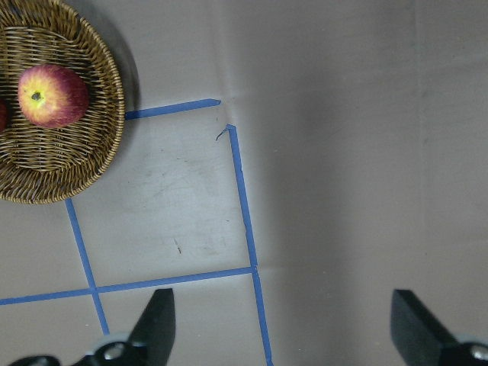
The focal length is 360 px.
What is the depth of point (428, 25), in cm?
41.9
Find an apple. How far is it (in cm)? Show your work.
Position in the image: (52, 94)
Edges: (53, 65), (53, 127)
Span in pixels = 127 - 65 = 62 px
Physical span ≈ 6.8 cm
Depth = focal length * physical span / span in pixels = 360 * 6.8 / 62 = 39.5 cm
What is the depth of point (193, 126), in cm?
45.6
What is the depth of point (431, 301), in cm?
52.1
